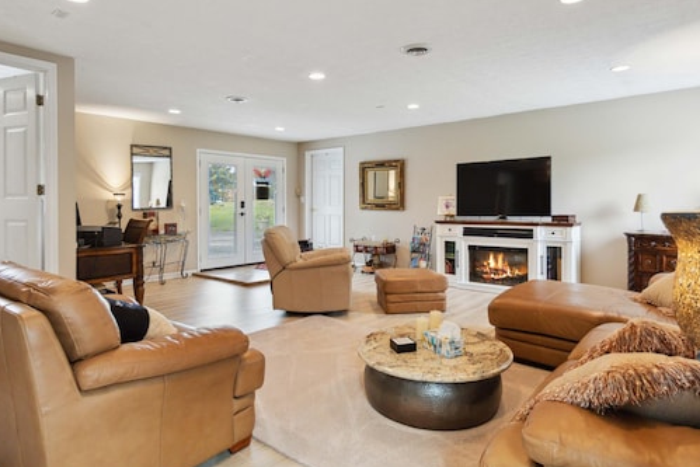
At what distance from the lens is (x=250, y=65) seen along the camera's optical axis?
12.9 feet

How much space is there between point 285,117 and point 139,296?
118 inches

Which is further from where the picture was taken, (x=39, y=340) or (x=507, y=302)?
(x=507, y=302)

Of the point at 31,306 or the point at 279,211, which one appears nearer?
the point at 31,306

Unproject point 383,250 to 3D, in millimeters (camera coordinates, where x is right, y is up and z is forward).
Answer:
(562, -269, 7298)

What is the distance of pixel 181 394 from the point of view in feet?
5.90

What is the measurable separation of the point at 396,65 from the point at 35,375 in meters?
3.40

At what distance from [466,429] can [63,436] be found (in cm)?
175

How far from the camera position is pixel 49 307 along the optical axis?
1519 mm

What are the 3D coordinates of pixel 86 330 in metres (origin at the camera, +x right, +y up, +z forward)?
(-0.89, -0.33, 1.55)

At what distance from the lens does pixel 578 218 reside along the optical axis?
549 cm

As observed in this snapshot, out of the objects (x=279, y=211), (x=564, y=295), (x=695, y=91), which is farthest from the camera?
(x=279, y=211)

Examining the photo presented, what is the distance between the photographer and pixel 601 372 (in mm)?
1240

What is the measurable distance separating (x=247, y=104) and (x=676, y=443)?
529 cm

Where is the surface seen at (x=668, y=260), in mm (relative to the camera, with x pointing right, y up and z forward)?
(3245, -268, 4430)

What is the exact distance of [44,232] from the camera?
367 cm

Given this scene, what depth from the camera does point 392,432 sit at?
2.27 metres

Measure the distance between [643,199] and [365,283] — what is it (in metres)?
3.59

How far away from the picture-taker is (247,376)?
2.06 metres

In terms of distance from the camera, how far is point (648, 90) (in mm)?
4727

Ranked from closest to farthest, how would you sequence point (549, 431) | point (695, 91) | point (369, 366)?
1. point (549, 431)
2. point (369, 366)
3. point (695, 91)

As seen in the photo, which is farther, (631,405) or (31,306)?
(31,306)

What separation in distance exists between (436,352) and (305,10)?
2229mm
